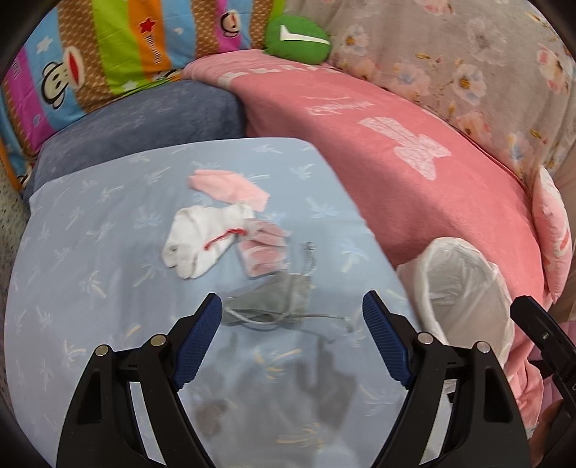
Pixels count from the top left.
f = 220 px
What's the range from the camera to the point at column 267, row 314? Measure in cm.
18.6 cm or so.
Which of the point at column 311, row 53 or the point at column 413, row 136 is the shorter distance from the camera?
The point at column 413, row 136 is in front.
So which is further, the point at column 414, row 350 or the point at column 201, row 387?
Looks like the point at column 201, row 387.
